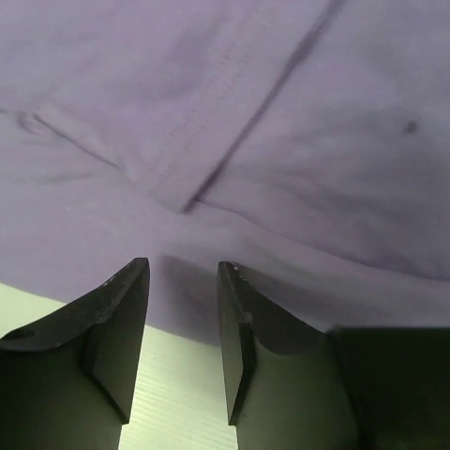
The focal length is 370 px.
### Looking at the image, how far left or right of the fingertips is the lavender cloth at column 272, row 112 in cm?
right: 3.3 cm

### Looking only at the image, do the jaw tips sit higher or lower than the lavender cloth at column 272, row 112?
lower

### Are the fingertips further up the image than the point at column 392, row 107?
no

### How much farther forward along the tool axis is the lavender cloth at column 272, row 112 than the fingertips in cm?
3.3 cm

